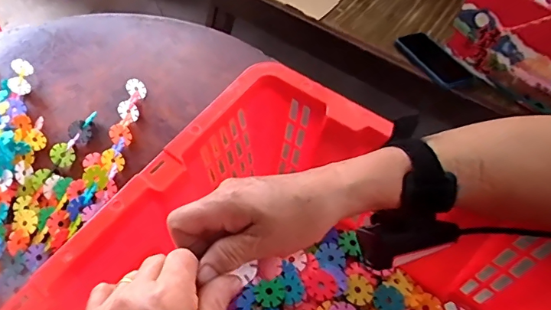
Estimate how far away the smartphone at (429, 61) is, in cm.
94.0
